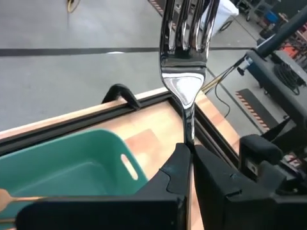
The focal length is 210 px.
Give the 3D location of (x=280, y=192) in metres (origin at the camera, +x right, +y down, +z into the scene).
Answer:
(0.100, 0.061, 0.152)

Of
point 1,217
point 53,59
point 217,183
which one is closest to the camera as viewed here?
point 217,183

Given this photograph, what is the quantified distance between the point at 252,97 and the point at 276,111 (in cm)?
54.9

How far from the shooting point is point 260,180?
16.6 cm

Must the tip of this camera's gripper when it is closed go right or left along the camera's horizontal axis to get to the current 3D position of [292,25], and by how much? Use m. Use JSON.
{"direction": "right", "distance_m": 0.492}

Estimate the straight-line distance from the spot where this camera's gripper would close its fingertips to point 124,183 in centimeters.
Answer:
26.6

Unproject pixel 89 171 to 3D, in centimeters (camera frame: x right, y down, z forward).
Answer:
(-10.7, 9.6, 36.0)

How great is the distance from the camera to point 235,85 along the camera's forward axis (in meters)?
3.129

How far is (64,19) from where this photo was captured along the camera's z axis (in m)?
2.155

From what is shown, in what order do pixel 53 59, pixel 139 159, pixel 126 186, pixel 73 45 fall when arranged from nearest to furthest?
1. pixel 126 186
2. pixel 139 159
3. pixel 53 59
4. pixel 73 45

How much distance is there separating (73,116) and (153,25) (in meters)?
3.033

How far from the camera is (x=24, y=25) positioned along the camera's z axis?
6.011ft

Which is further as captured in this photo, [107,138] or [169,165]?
[107,138]

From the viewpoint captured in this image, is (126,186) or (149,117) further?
(149,117)

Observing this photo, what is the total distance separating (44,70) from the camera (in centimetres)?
164.8

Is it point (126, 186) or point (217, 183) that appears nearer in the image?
point (217, 183)

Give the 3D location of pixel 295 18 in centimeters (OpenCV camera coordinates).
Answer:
(51.7, -35.2, 70.8)

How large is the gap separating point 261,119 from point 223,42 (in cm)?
198.0

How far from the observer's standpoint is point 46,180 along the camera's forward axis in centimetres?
32.3

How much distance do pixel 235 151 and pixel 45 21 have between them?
2.105 m

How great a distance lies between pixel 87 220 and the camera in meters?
0.037

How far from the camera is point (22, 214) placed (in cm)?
3.7

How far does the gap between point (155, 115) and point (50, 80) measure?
1.355 m

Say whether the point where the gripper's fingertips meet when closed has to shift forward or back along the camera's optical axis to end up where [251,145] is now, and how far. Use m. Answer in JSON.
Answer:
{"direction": "forward", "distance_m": 0.091}

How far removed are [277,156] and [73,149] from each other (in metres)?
0.277

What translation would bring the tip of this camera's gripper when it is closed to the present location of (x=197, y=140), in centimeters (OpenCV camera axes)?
(10.1, 5.0, 44.6)

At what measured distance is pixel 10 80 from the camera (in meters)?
1.462
